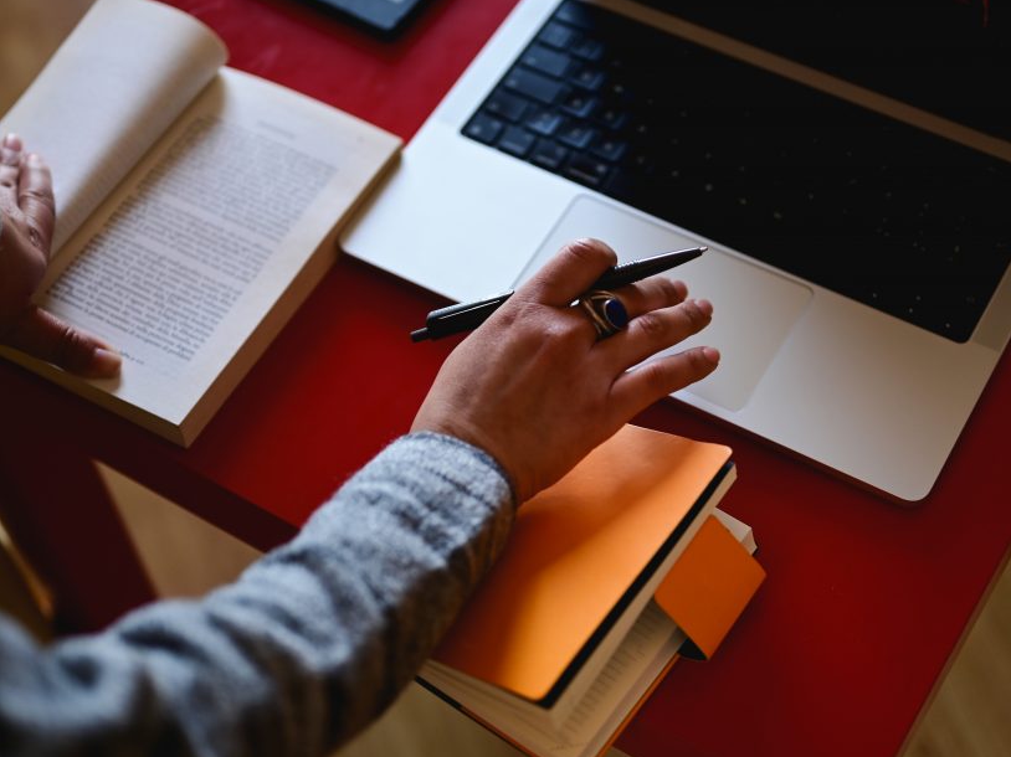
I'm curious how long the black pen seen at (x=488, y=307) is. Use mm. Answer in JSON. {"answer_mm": 134}
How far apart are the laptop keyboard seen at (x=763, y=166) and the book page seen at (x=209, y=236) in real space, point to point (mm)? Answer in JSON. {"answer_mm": 265}
